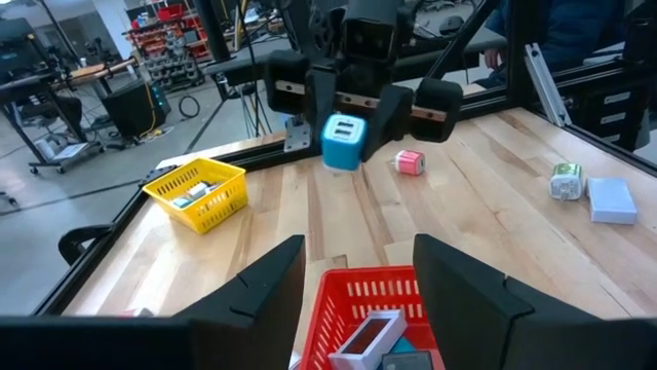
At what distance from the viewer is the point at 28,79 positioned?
3288 mm

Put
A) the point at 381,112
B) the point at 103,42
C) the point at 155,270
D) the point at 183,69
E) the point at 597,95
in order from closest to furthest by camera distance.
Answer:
the point at 381,112 < the point at 155,270 < the point at 597,95 < the point at 103,42 < the point at 183,69

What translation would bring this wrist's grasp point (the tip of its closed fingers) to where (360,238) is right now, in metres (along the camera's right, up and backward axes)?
(0.024, -0.041, -0.285)

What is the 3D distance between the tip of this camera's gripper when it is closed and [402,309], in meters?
0.184

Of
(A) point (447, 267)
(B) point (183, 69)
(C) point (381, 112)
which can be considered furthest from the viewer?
(B) point (183, 69)

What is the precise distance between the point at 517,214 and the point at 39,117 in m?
4.708

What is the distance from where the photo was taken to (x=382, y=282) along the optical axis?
0.893 ft

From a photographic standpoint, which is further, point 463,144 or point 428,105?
point 463,144

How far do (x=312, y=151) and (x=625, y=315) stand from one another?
0.475 metres

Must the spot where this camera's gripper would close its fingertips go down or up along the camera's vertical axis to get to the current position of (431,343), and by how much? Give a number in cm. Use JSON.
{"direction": "down", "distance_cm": 10.5}

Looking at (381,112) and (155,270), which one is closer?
(381,112)

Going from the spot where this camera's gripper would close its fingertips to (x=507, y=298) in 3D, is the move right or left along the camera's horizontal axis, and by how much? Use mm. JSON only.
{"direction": "right", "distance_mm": 24}

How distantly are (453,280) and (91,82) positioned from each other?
201.89 inches

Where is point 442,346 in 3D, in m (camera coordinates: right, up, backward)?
(0.029, -0.041, -0.085)

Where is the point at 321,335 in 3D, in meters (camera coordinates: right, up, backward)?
(-0.007, -0.110, -0.248)

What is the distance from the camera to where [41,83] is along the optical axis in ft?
10.955

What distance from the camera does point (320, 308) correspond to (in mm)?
255

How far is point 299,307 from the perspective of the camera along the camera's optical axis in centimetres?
9.2

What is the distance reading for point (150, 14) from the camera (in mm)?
4734

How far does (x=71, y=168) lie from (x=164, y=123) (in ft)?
3.776

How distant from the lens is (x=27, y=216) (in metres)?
2.925

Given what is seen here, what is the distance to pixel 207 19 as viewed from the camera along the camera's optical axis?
0.880 m

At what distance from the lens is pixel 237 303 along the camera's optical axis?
6.2 centimetres

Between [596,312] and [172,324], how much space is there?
0.327 m

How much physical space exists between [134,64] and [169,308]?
213.92 inches

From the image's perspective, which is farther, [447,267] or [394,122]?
[394,122]

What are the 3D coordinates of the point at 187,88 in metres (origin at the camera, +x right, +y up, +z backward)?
(-2.261, 1.550, -5.184)
